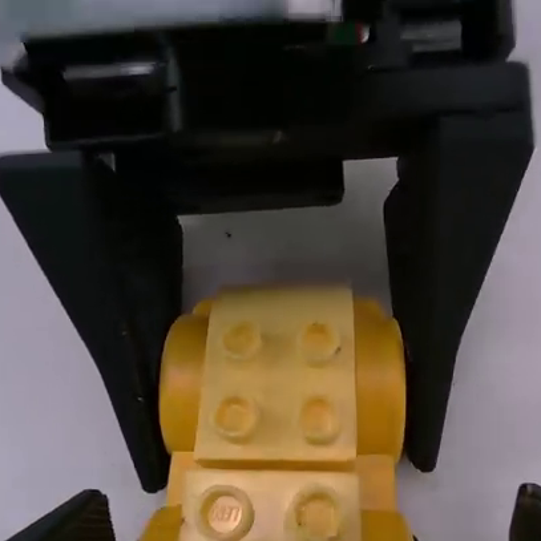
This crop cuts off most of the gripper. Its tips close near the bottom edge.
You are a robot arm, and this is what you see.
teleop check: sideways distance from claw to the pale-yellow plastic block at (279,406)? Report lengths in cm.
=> 0.6 centimetres left
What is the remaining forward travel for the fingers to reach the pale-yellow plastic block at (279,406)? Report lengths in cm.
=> 1.6 centimetres
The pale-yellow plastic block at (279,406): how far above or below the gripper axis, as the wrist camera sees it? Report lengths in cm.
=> 1.3 centimetres up
